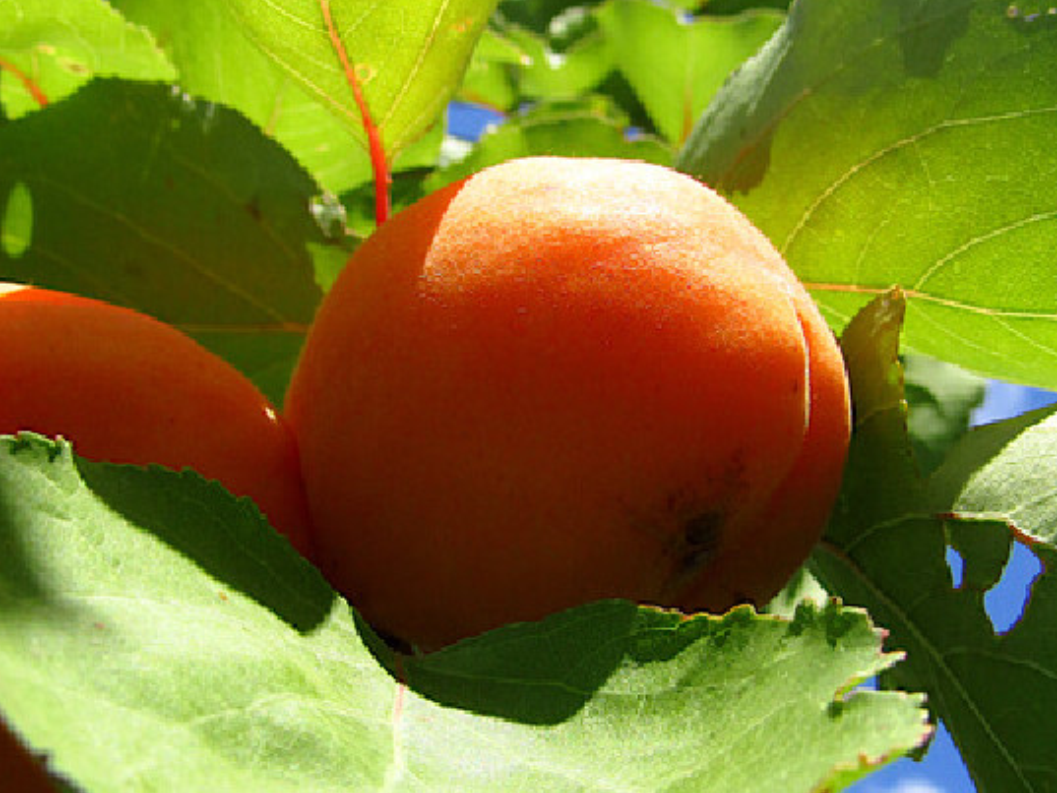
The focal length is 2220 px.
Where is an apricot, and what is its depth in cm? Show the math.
Pixel: (563, 402)
Endpoints: (296, 441), (843, 366)
Size in pixels = √((843 - 296)² + (441 - 366)²) = 552 px
Physical size ≈ 4.7 cm
Distance = focal length × physical size / size in pixels = 2220 × 4.7 / 552 = 18.9 cm
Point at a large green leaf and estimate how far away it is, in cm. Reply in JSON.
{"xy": [373, 729], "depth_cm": 16.6}
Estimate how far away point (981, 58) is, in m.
0.21
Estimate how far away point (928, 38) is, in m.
0.22
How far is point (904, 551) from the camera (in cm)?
21.7
